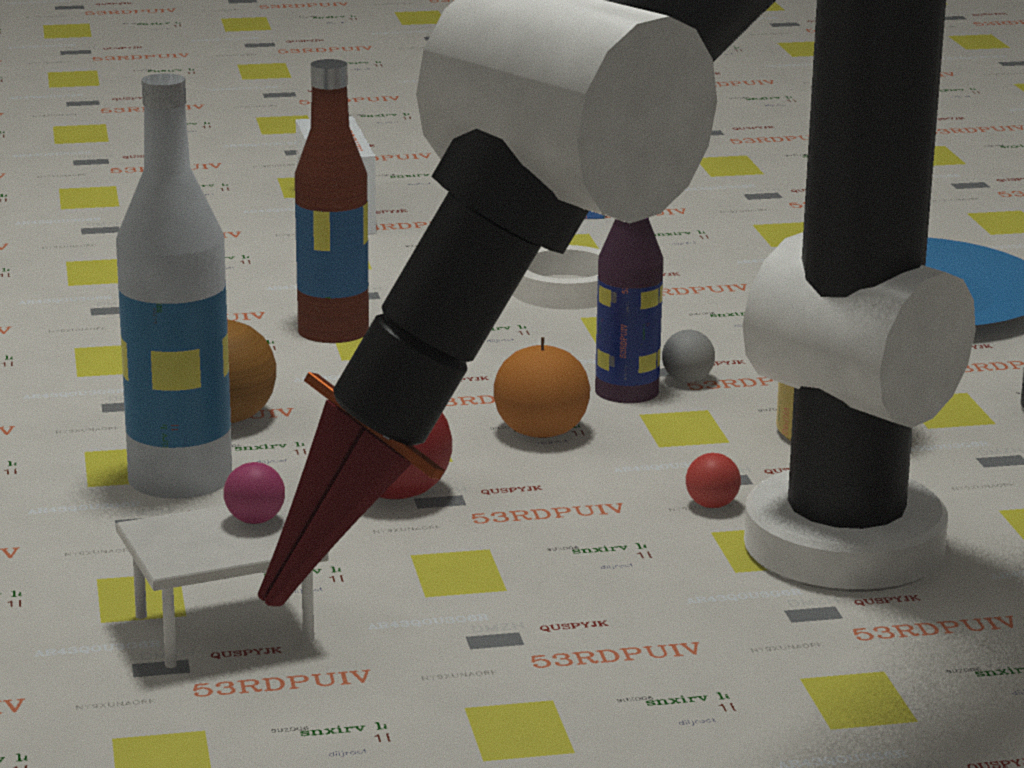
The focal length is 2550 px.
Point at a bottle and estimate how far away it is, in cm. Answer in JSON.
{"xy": [173, 314], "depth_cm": 178.6}
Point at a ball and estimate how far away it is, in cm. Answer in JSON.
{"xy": [254, 492], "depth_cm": 162.6}
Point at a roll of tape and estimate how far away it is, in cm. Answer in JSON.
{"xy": [560, 288], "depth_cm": 219.6}
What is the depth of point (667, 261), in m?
2.32
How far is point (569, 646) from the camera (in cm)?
163.9
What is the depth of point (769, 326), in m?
1.70
